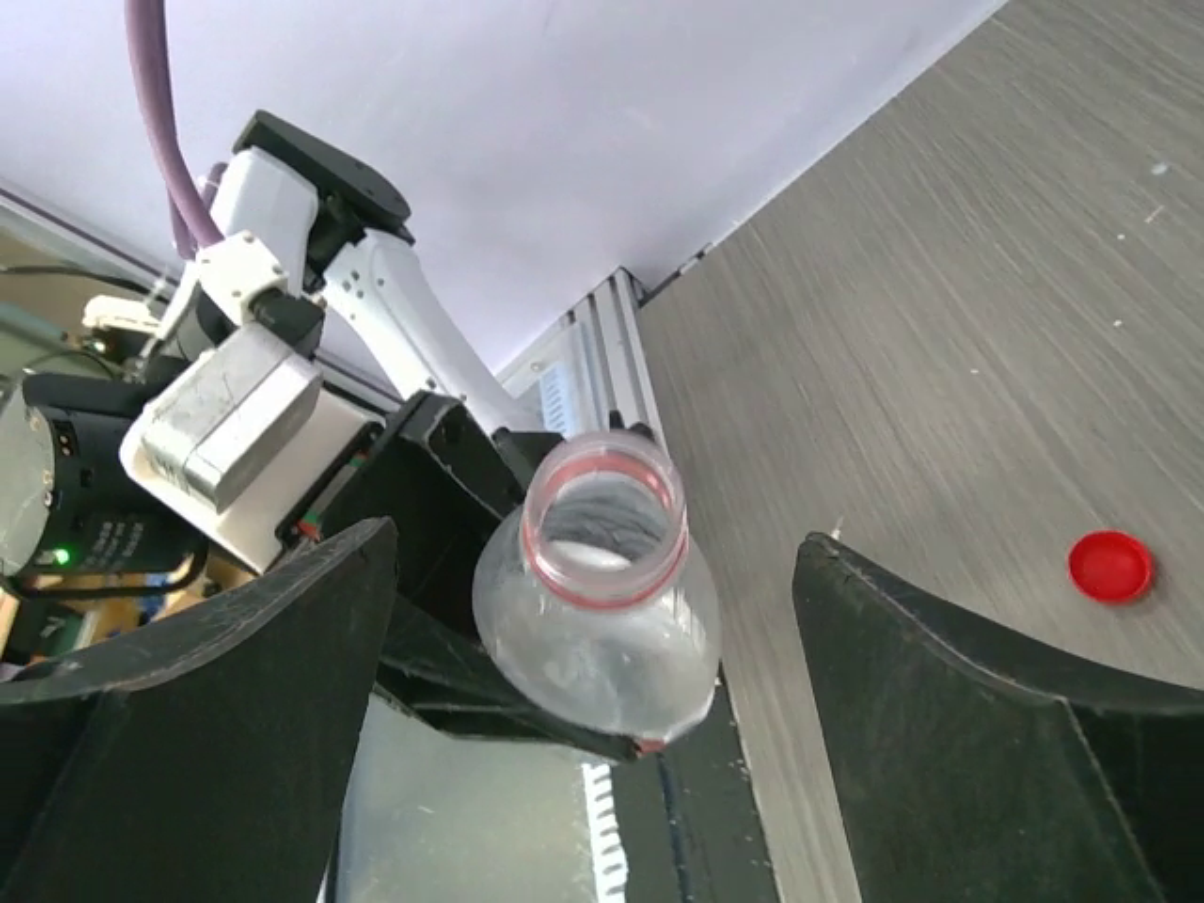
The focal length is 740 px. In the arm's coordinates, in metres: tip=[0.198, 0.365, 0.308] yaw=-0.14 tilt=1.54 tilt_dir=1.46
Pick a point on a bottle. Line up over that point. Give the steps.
Bottle: pixel (595, 602)
Spot straight below the gripper: (591, 539)
Error right in the image ≈ 0.005 m
Error up in the image ≈ -0.016 m
Image right, in the arm's axes = (cos(yaw), sin(yaw)) = (cos(-0.14), sin(-0.14)) = (0.990, -0.140)
Image up, in the arm's axes = (-sin(yaw), cos(yaw)) = (0.140, 0.990)
Move = error right × image right + error up × image up = 0.005 × (0.990, -0.140) + (-0.016) × (0.140, 0.990) = (0.003, -0.017) m
Target = tip + move = (0.198, 0.365) + (0.003, -0.017) = (0.201, 0.348) m
Length of the move = √(0.003² + (-0.017)²) = 0.017 m
Lined up to begin with (within 0.02 m)? 0.017 < 0.02, so yes
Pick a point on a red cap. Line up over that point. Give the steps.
Red cap: pixel (1110, 563)
Spot straight below the gripper: (591, 539)
Error right in the image ≈ 0.062 m
Error up in the image ≈ 0.089 m (measured in the arm's xy plane; from this camera angle, the point appears below the landing spot)
Image right, in the arm's axes = (cos(yaw), sin(yaw)) = (cos(-0.14), sin(-0.14)) = (0.990, -0.140)
Image up, in the arm's axes = (-sin(yaw), cos(yaw)) = (0.140, 0.990)
Move = error right × image right + error up × image up = 0.062 × (0.990, -0.140) + 0.089 × (0.140, 0.990) = (0.074, 0.079) m
Target = tip + move = (0.198, 0.365) + (0.074, 0.079) = (0.272, 0.444) m
Length of the move = √(0.074² + 0.079²) = 0.108 m
Lined up to begin with (within 0.02 m)? 0.108 ≥ 0.02, so no
